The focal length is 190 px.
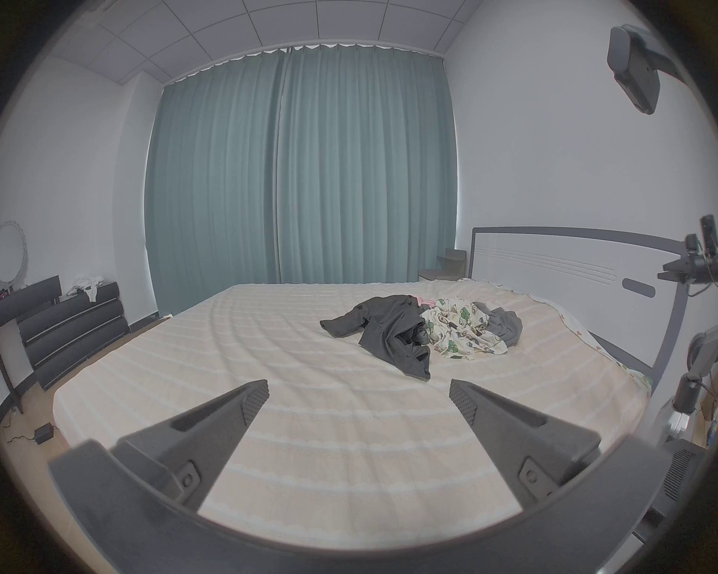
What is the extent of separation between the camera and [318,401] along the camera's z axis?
386 millimetres

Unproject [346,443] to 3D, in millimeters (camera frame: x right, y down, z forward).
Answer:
(-22, 284, 287)

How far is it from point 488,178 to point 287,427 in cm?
182.1

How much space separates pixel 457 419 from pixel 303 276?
1605mm

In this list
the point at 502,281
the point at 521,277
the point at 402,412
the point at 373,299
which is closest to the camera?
the point at 402,412

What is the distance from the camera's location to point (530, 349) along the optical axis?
1.626ft

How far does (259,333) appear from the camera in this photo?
685 millimetres

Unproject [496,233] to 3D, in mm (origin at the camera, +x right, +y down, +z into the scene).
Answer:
(975, -374, 1166)

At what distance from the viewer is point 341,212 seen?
1.618 meters

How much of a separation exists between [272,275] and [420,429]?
1.691 meters

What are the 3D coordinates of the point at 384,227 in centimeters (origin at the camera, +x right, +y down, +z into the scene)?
(22.9, -52.1, 166.4)

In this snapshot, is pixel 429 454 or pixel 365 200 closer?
pixel 429 454

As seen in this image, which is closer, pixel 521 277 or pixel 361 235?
pixel 521 277

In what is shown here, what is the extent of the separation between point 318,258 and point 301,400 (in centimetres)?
141.8

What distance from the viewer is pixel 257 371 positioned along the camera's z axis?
46.9cm

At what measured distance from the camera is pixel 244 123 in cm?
131.1

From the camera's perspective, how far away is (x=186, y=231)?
4.968ft

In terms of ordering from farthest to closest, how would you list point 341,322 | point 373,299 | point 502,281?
point 502,281 → point 373,299 → point 341,322

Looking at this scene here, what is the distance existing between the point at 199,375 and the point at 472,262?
181.1cm

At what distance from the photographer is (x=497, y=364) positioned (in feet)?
1.548

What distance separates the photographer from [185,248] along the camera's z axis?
155.6cm

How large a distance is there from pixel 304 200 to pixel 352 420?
5.405ft

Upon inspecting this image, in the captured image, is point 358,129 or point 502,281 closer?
point 502,281
